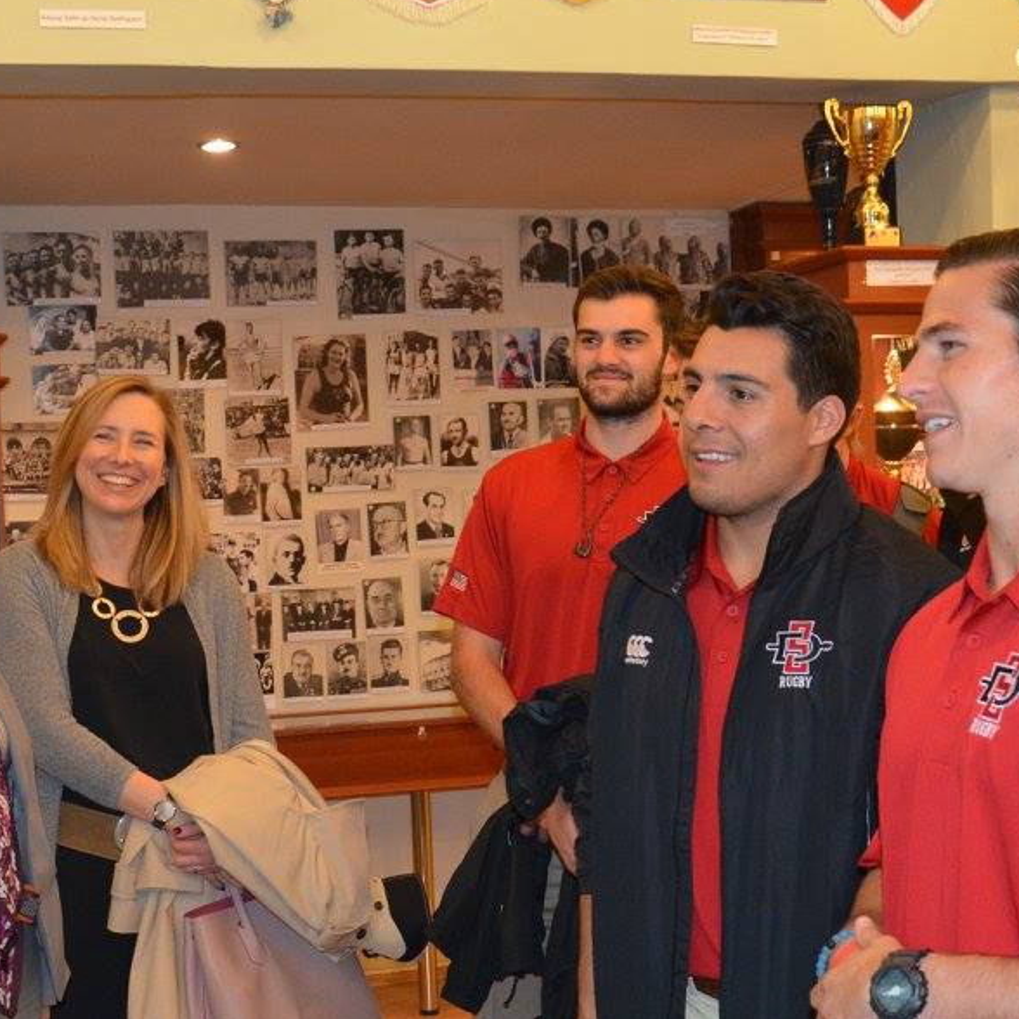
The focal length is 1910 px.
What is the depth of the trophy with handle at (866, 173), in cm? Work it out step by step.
Edges: (869, 102), (864, 245)
Real span ≈ 37.9 cm
Apparent span = √((869 − 864)² + (245 − 102)²) = 143 px
Depth = focal length × real span / apparent span = 1910 × 37.9 / 143 = 506.2 cm
